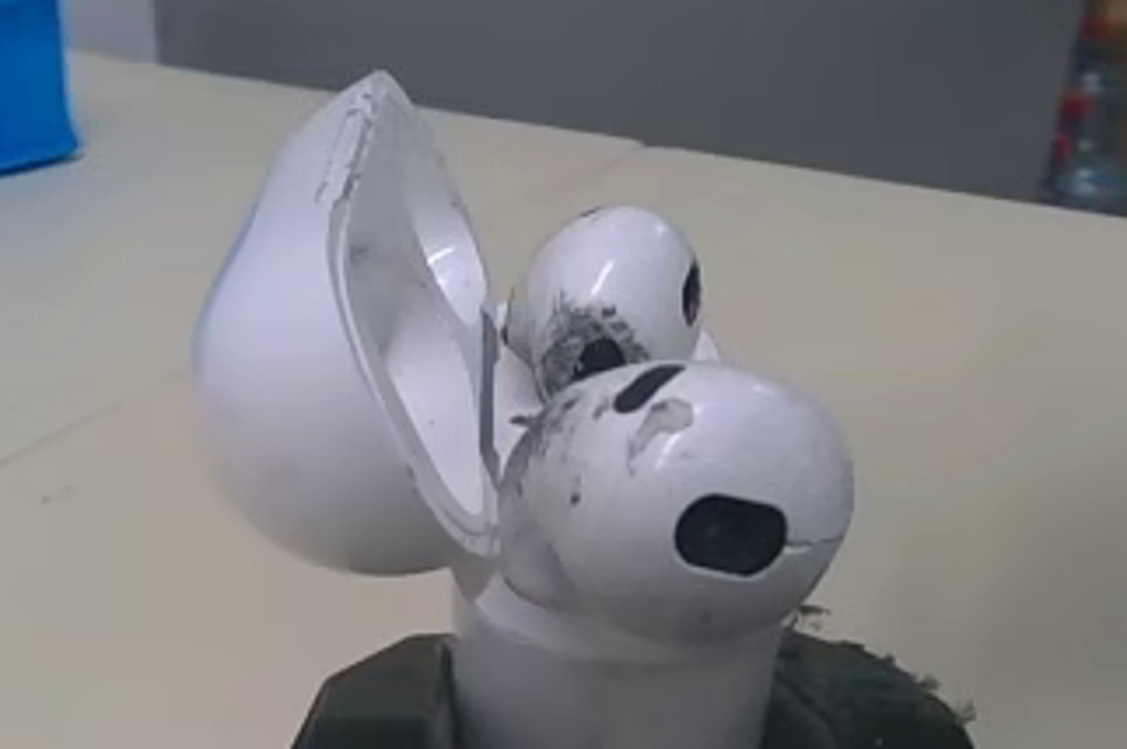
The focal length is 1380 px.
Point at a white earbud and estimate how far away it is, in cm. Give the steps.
Location: (610, 288)
Opposite edges: (510, 321), (699, 267)
Apparent size = sqrt((699 - 510)**2 + (321 - 267)**2) = 197 px
True size ~ 1.4 cm
Depth = focal length * true size / apparent size = 1380 * 1.4 / 197 = 9.8 cm
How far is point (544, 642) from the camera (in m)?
0.077
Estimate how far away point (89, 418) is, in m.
0.351
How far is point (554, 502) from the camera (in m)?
0.073
